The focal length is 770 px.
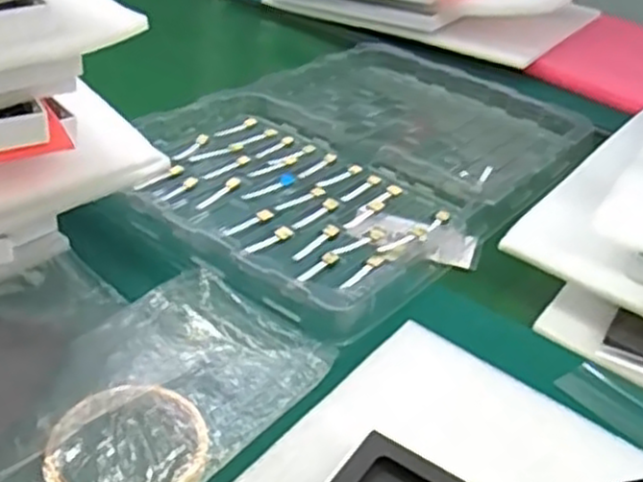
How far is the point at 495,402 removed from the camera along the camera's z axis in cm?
47.6

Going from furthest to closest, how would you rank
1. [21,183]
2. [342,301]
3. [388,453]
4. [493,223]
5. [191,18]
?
1. [191,18]
2. [493,223]
3. [342,301]
4. [21,183]
5. [388,453]

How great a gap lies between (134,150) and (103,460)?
0.640ft

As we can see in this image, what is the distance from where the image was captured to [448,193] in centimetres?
70.2

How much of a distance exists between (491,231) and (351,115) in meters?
0.250

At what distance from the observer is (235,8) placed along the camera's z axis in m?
1.156

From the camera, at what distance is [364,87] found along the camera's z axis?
2.928 feet

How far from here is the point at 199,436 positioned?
0.439 meters

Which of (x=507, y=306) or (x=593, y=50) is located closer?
(x=507, y=306)

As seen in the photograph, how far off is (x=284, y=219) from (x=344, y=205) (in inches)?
2.35

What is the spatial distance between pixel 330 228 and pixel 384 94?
304mm

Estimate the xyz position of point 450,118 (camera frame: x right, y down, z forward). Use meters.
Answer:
(0.142, -0.135, 0.849)

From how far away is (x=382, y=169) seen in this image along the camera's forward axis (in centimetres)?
72.7

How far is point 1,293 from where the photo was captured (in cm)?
53.1

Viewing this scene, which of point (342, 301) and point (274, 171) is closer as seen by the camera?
point (342, 301)

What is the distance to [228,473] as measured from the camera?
0.422 m

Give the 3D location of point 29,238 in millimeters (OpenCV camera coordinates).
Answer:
(-217, -2, 574)

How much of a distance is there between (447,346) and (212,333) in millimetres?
159

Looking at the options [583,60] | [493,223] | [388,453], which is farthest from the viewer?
[583,60]

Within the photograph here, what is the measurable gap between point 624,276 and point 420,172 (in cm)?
23.8

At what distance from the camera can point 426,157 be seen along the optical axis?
76.1 centimetres

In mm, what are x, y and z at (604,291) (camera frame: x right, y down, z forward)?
(202, 36, 550)

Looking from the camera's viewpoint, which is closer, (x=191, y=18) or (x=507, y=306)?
(x=507, y=306)
